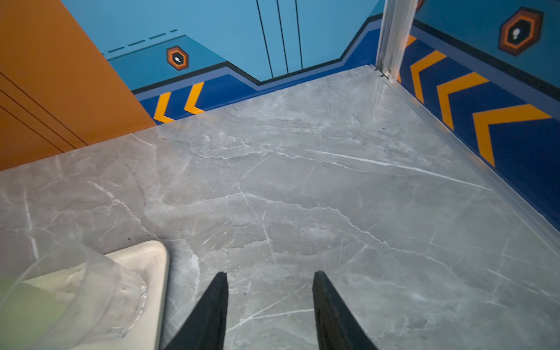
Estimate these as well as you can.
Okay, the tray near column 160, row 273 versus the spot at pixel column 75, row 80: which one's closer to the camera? The tray near column 160, row 273 is the nearer one.
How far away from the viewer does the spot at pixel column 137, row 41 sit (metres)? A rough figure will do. The spot at pixel column 137, row 41 sits about 0.39 metres away.
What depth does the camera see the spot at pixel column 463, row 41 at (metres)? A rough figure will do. Somewhere near 0.30 metres.
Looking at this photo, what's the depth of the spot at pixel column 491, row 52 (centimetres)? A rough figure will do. Close to 27 centimetres.
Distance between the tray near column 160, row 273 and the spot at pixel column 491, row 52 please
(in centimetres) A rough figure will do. They're about 51 centimetres apart.
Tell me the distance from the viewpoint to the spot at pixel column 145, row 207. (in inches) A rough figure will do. 13 inches from the camera.
